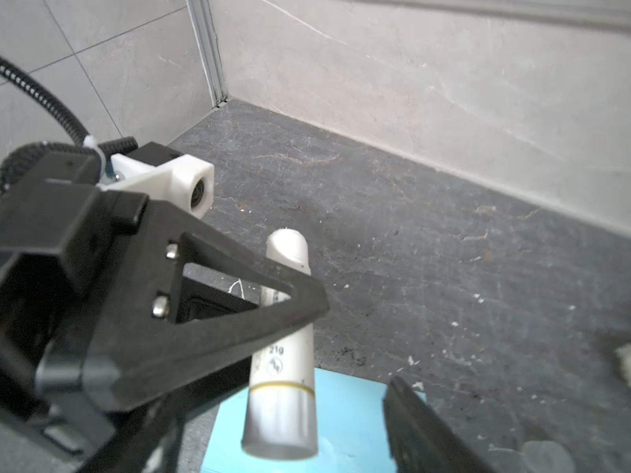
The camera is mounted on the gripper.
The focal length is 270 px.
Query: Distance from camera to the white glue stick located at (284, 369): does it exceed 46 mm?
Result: Yes
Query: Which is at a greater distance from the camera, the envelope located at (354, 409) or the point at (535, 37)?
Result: The point at (535, 37)
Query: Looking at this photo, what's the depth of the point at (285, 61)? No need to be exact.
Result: Roughly 569 mm
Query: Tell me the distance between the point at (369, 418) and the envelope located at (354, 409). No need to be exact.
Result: Roughly 17 mm
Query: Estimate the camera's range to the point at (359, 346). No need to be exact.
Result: Roughly 332 mm
